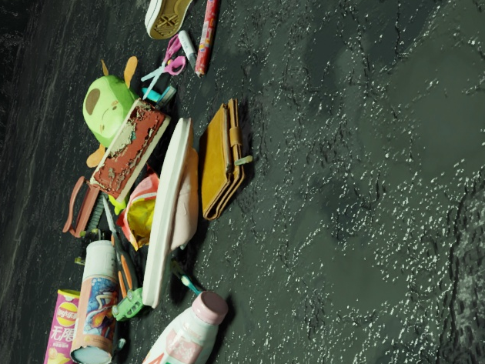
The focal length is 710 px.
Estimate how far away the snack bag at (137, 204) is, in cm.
116.6
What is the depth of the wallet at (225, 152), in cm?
93.0
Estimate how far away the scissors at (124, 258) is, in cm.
120.5
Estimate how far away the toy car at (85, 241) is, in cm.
142.7
